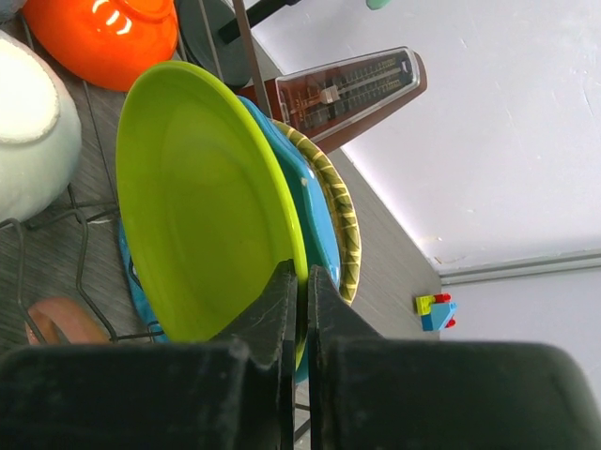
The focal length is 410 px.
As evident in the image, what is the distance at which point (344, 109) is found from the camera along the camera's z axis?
400 mm

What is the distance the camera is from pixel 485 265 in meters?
0.86

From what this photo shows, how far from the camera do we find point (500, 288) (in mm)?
832

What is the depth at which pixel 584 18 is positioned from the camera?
0.45m

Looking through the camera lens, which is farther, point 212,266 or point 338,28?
point 338,28

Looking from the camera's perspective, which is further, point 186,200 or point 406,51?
point 406,51

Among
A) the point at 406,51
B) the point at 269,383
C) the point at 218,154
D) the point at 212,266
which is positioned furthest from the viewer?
the point at 406,51

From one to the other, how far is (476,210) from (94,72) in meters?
0.64

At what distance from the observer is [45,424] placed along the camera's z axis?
0.03m

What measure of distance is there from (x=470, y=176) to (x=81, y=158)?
1.883 ft

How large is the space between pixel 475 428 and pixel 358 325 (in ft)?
0.19

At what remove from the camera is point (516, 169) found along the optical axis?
0.64 meters

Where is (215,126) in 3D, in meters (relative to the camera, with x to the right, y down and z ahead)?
(-0.036, -0.042, 0.174)

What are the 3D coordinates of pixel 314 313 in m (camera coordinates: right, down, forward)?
(0.003, 0.021, 0.096)

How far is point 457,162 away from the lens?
25.56 inches

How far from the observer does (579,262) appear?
0.75 m

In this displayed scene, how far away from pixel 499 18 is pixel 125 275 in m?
0.48

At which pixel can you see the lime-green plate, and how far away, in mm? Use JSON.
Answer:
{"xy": [192, 197], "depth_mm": 207}
